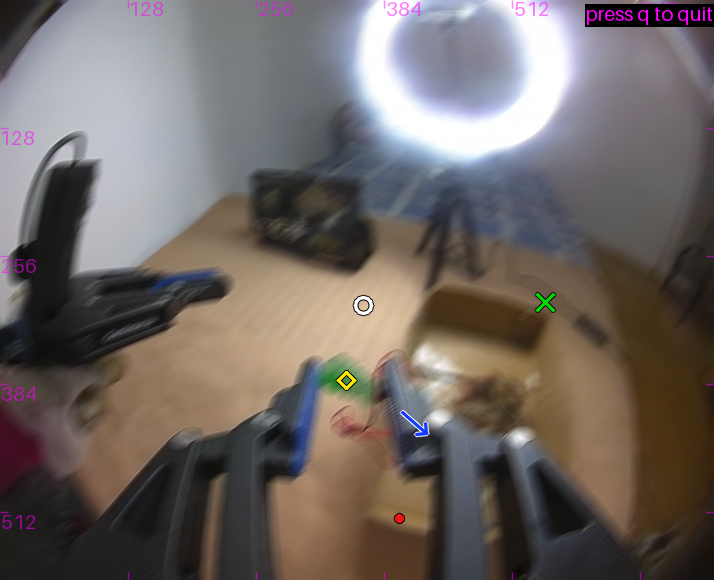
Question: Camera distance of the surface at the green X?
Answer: ~380 millimeters

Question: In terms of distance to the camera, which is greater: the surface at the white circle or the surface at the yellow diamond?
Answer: The surface at the white circle

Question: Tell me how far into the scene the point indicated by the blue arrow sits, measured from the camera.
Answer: ~76 millimeters

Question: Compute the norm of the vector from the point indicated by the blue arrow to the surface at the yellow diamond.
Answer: ~47 millimeters

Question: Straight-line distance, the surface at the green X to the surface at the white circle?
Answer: ~311 millimeters

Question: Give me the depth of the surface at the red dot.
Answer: ~177 millimeters

